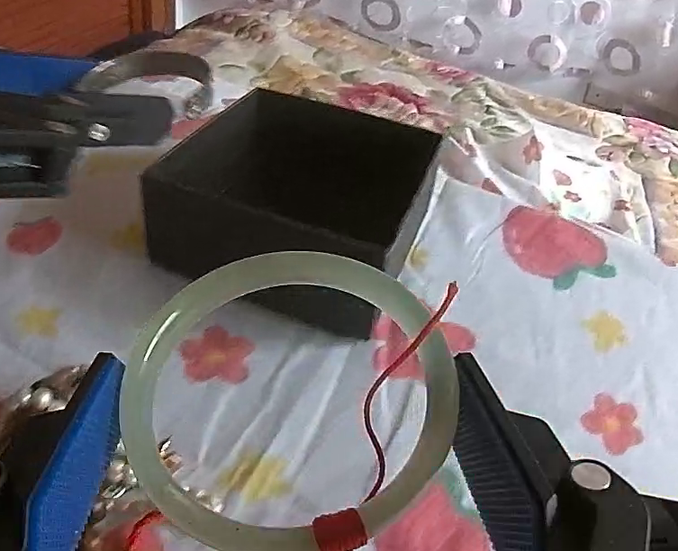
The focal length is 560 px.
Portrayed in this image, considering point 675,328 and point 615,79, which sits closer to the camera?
point 675,328

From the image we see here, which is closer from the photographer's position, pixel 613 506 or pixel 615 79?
pixel 613 506

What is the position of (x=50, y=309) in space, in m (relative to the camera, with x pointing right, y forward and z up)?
(-0.145, 0.254, -0.020)

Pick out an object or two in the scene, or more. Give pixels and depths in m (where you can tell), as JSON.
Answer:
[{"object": "pale green jade bangle", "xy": [292, 405]}, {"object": "black box", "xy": [287, 193], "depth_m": 0.363}, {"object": "red thread", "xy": [367, 406]}]

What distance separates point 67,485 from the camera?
0.081m

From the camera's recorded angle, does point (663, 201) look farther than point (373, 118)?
Yes

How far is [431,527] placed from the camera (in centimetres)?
19.9

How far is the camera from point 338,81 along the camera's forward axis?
1.168 meters

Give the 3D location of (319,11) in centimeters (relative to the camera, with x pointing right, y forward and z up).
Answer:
(-6.3, 202.2, 104.2)

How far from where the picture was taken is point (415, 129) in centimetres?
31.8

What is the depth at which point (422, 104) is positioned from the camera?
45.34 inches

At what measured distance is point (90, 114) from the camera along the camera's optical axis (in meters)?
0.156

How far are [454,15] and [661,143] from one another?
1051 millimetres

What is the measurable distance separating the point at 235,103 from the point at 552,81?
190.3cm

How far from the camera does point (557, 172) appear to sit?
98.6 cm

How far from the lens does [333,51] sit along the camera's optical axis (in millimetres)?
1269

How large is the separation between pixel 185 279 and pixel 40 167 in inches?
6.37

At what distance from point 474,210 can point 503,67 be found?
1.803 meters
